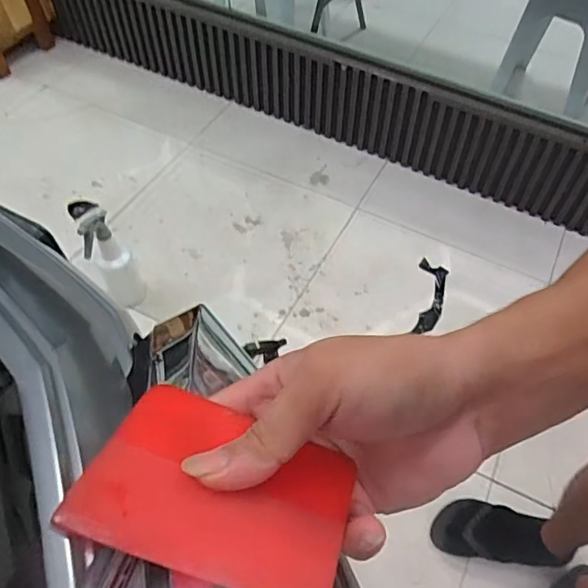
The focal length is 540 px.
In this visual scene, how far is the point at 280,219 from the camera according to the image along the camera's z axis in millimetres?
1555

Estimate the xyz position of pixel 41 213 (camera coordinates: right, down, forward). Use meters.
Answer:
(-0.723, -0.236, 1.627)

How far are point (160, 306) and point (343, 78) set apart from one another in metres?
0.847

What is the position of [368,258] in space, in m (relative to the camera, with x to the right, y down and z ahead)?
(0.210, -0.100, 1.474)

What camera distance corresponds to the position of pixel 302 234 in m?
1.527

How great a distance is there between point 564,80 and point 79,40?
1.813 meters

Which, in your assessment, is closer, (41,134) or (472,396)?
(472,396)

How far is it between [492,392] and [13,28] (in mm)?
2152

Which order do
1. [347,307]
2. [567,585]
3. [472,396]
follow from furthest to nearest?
1. [347,307]
2. [567,585]
3. [472,396]

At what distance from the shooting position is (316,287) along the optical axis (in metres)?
1.434

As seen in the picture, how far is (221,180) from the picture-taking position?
5.410 ft

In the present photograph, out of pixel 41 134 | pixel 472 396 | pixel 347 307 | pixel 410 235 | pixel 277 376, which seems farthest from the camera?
pixel 41 134

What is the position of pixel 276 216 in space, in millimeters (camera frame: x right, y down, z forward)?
(-46, -225, 1559)

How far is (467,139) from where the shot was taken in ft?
4.937

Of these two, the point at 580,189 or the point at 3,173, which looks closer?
the point at 580,189

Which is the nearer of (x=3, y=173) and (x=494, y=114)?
(x=494, y=114)

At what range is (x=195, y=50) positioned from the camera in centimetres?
177.4

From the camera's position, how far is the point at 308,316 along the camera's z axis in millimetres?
1388

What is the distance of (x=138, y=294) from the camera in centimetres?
141.1

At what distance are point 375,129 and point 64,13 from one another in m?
1.198

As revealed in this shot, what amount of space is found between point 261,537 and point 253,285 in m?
1.242

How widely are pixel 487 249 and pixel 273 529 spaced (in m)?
1.457

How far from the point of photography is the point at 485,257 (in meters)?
1.502
